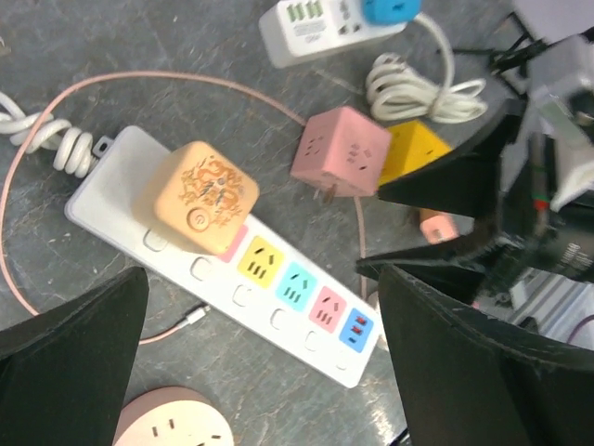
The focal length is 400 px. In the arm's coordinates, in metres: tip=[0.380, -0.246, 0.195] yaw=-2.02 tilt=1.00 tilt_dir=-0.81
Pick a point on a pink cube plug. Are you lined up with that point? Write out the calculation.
Pink cube plug: at (342, 149)
Spot straight below the gripper: (157, 255)
Gap right in the picture ≈ 0.147 m
Gap up in the picture ≈ 0.085 m
Picture right, in the arm's axes = (cos(yaw), sin(yaw)) = (cos(-2.02), sin(-2.02)) = (-0.434, -0.901)
Picture up, in the arm's axes = (-sin(yaw), cos(yaw)) = (0.901, -0.434)
Move = gap right * picture right + gap up * picture up = 0.147 * (-0.434, -0.901) + 0.085 * (0.901, -0.434) = (0.013, -0.169) m
Target = tip + move = (0.380, -0.246) + (0.013, -0.169) = (0.393, -0.415) m
Length of the move = sqrt(0.013^2 + (-0.169)^2) = 0.169 m
Lined up (within 0.02 m)? 0.169 >= 0.02, so no
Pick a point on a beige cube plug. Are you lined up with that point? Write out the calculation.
Beige cube plug: at (195, 202)
Spot straight below the gripper: (157, 255)
Gap right in the picture ≈ 0.008 m
Gap up in the picture ≈ 0.035 m
Picture right, in the arm's axes = (cos(yaw), sin(yaw)) = (cos(-2.02), sin(-2.02)) = (-0.434, -0.901)
Picture up, in the arm's axes = (-sin(yaw), cos(yaw)) = (0.901, -0.434)
Move = gap right * picture right + gap up * picture up = 0.008 * (-0.434, -0.901) + 0.035 * (0.901, -0.434) = (0.028, -0.022) m
Target = tip + move = (0.380, -0.246) + (0.028, -0.022) = (0.408, -0.268) m
Length of the move = sqrt(0.028^2 + (-0.022)^2) = 0.036 m
Lined up (within 0.02 m)? 0.036 >= 0.02, so no
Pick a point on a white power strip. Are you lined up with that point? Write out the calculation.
White power strip: at (261, 282)
Spot straight below the gripper: (157, 255)
Gap right in the picture ≈ 0.085 m
Gap up in the picture ≈ -0.024 m
Picture right, in the arm's axes = (cos(yaw), sin(yaw)) = (cos(-2.02), sin(-2.02)) = (-0.434, -0.901)
Picture up, in the arm's axes = (-sin(yaw), cos(yaw)) = (0.901, -0.434)
Move = gap right * picture right + gap up * picture up = 0.085 * (-0.434, -0.901) + (-0.024) * (0.901, -0.434) = (-0.059, -0.066) m
Target = tip + move = (0.380, -0.246) + (-0.059, -0.066) = (0.321, -0.312) m
Length of the move = sqrt((-0.059)^2 + (-0.066)^2) = 0.089 m
Lined up (within 0.02 m)? 0.089 >= 0.02, so no
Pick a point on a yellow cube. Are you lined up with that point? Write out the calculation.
Yellow cube: at (417, 148)
Spot straight below the gripper: (157, 255)
Gap right in the picture ≈ 0.239 m
Gap up in the picture ≈ 0.095 m
Picture right, in the arm's axes = (cos(yaw), sin(yaw)) = (cos(-2.02), sin(-2.02)) = (-0.434, -0.901)
Picture up, in the arm's axes = (-sin(yaw), cos(yaw)) = (0.901, -0.434)
Move = gap right * picture right + gap up * picture up = 0.239 * (-0.434, -0.901) + 0.095 * (0.901, -0.434) = (-0.018, -0.257) m
Target = tip + move = (0.380, -0.246) + (-0.018, -0.257) = (0.362, -0.503) m
Length of the move = sqrt((-0.018)^2 + (-0.257)^2) = 0.258 m
Lined up (within 0.02 m)? 0.258 >= 0.02, so no
